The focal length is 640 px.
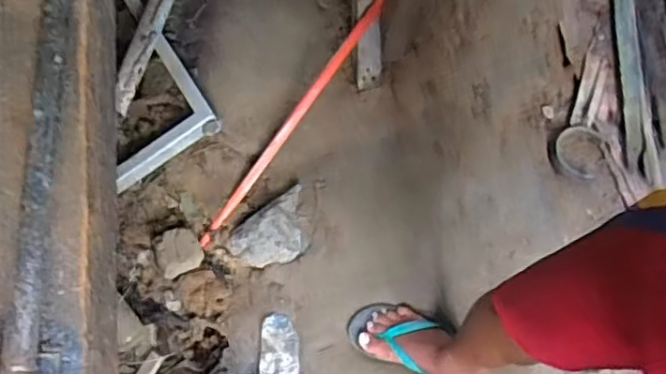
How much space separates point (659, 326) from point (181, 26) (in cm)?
119.1

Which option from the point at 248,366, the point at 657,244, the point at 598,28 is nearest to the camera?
the point at 657,244

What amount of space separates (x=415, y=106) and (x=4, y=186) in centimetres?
103.8

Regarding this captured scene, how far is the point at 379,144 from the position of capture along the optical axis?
4.442 feet

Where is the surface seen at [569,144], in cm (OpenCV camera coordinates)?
(50.4, -8.8, 143.8)

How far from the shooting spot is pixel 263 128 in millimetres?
1396

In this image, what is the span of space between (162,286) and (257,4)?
690 mm

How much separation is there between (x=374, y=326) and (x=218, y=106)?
22.61 inches

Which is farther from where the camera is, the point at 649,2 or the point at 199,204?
the point at 649,2

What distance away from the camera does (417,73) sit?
55.65 inches

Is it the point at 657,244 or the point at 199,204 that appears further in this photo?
the point at 199,204

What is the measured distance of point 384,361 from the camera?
1224 millimetres

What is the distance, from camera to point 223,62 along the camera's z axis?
1.434 m

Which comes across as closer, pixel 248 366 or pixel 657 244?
pixel 657 244

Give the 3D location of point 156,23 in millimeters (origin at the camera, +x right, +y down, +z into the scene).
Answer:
(-383, -351, 1377)

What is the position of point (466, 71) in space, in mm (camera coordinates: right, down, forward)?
(285, -247, 1436)

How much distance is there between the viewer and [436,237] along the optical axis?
132.9 cm

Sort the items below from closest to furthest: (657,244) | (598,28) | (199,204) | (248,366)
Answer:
(657,244) → (248,366) → (199,204) → (598,28)

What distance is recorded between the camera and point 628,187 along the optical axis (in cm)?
141.8

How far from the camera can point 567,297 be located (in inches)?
27.70

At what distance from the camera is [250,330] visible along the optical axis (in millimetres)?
1224

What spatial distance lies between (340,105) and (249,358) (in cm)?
56.4

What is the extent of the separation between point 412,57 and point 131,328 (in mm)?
816
